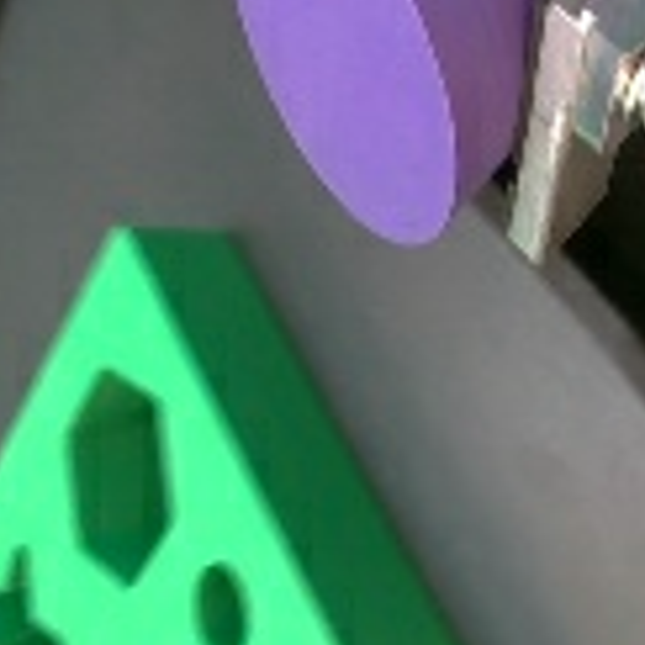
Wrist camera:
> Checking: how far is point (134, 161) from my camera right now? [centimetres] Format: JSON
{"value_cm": 33.9}
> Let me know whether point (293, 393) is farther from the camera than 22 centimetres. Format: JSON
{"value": true}
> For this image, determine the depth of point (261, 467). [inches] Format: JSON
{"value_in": 9.7}
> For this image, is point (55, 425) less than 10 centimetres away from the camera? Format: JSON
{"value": false}
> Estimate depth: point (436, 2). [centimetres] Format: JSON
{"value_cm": 10.9}
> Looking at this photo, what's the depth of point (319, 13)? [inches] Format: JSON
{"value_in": 5.0}
